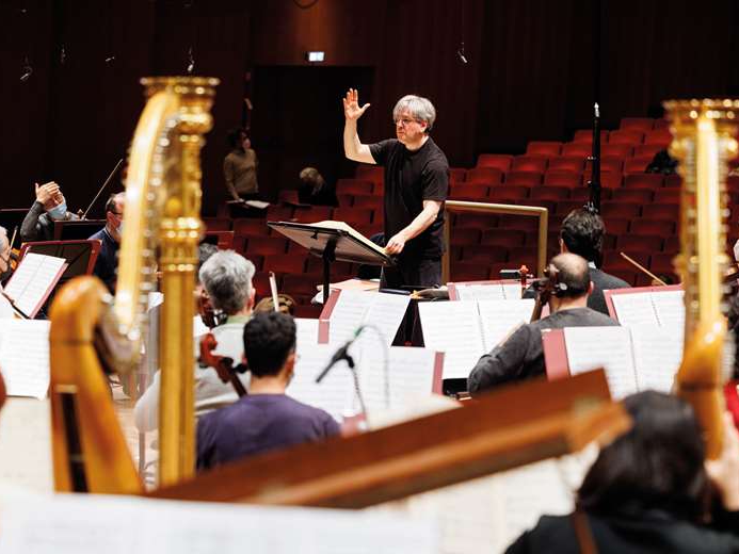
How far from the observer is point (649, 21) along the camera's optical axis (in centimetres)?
2955

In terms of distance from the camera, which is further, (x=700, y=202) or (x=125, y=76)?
(x=125, y=76)

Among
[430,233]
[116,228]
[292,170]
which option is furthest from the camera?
[292,170]

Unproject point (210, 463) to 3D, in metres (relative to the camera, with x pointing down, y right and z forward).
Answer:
(0.44, -0.37, 5.61)

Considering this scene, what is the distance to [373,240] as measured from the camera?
13.7m

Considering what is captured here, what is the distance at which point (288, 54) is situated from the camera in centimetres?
2722

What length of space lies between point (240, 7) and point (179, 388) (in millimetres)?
23353

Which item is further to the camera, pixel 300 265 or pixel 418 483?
pixel 300 265

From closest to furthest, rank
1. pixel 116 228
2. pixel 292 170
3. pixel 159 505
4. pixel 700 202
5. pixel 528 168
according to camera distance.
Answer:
1. pixel 159 505
2. pixel 700 202
3. pixel 116 228
4. pixel 528 168
5. pixel 292 170

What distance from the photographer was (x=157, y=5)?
2627 cm

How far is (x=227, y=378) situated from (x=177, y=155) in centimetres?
252

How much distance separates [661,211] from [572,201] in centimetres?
112

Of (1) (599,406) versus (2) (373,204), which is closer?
(1) (599,406)

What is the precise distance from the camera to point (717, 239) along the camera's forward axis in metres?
3.58

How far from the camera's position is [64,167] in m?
25.6

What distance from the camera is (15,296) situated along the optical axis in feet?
34.9

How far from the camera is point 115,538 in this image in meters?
2.58

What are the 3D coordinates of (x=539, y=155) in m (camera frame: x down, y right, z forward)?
(-1.29, 1.79, 25.21)

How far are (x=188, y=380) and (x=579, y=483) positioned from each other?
2.32 feet

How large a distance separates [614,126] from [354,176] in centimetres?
332

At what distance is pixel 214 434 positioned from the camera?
555 centimetres

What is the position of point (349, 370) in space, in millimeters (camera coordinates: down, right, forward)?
(272, -59, 6961)

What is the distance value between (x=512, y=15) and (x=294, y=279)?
8105 mm
